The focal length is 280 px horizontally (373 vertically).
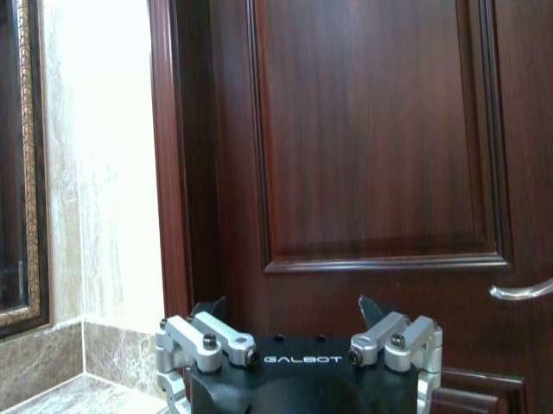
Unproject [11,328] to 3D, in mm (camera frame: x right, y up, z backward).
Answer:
(-624, -205, -650)

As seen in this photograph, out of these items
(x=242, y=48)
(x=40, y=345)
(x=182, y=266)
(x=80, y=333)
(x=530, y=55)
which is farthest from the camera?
(x=80, y=333)

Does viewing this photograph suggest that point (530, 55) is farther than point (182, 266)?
No

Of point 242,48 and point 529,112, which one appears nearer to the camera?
point 529,112

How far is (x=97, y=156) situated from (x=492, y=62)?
89.2 cm

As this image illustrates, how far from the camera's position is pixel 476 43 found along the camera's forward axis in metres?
0.42

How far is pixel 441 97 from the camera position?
448 millimetres

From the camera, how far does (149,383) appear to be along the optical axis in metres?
0.64

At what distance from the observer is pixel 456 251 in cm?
44.0

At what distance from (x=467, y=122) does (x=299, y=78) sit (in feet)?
0.98

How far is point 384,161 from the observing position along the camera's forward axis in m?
0.49

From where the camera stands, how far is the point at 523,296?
0.36 metres

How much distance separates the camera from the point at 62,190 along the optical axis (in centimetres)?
77.9

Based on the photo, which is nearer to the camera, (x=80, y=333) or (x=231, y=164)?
(x=231, y=164)

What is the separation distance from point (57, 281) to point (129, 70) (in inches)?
18.21

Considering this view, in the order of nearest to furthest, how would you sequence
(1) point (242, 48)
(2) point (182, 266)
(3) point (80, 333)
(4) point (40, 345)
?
(2) point (182, 266)
(1) point (242, 48)
(4) point (40, 345)
(3) point (80, 333)

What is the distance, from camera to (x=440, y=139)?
0.45 metres

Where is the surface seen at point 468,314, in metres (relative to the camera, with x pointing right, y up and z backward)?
(0.290, -0.120, -0.431)

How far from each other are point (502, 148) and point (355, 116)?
0.22m

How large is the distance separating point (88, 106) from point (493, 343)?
3.324 feet

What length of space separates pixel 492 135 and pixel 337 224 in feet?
0.85

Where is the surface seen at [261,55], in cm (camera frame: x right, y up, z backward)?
(-4.1, 25.3, -61.2)

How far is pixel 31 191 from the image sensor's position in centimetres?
68.9
